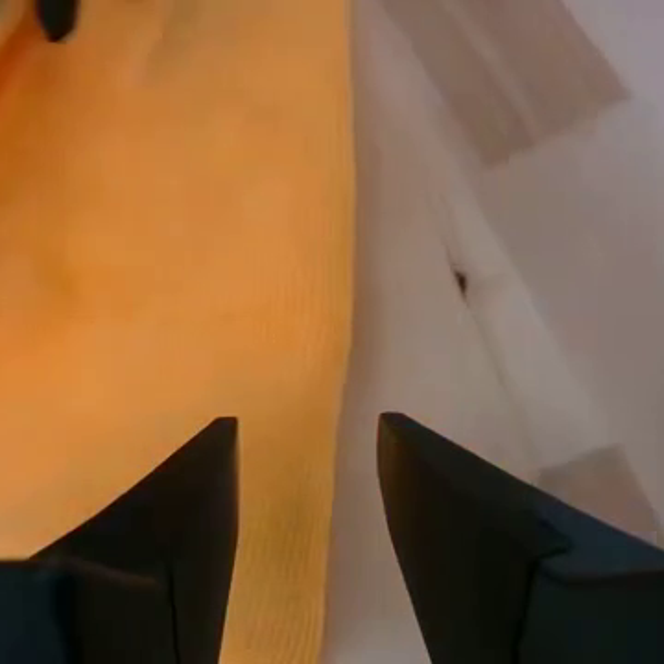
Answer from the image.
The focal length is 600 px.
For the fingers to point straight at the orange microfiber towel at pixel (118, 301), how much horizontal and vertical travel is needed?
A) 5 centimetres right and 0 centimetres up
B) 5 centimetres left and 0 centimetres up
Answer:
B)
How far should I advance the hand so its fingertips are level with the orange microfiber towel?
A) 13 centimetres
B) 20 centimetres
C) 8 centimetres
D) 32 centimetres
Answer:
C)
